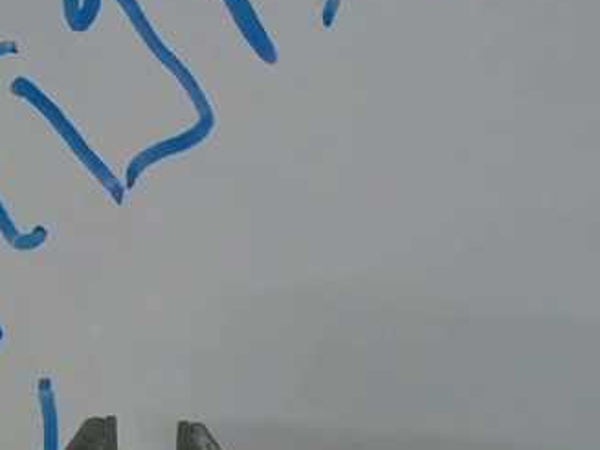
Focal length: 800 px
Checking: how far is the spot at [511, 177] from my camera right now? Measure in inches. 8.1 in, roughly.
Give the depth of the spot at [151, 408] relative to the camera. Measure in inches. About 7.0 in from the camera.
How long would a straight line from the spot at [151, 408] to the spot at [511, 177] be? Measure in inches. Close to 4.1 in.
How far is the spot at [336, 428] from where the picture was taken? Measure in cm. Roughly 19.1 cm.
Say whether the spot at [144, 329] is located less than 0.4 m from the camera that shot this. Yes.
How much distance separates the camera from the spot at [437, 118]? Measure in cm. Its depth is about 20.0 cm.
